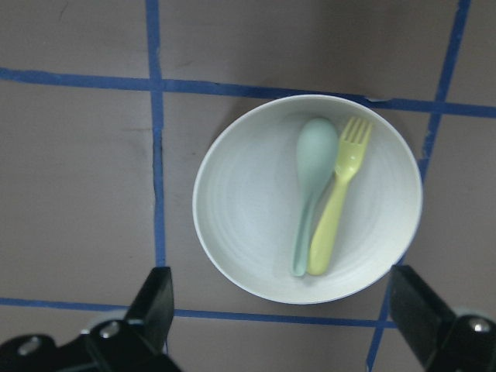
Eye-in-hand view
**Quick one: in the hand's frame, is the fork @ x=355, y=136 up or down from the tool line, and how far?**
4.8 cm up.

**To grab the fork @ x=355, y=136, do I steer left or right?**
Right.

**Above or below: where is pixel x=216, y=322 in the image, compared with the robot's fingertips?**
Below.

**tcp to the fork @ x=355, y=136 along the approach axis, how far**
16.0 cm.

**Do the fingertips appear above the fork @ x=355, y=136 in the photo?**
No.

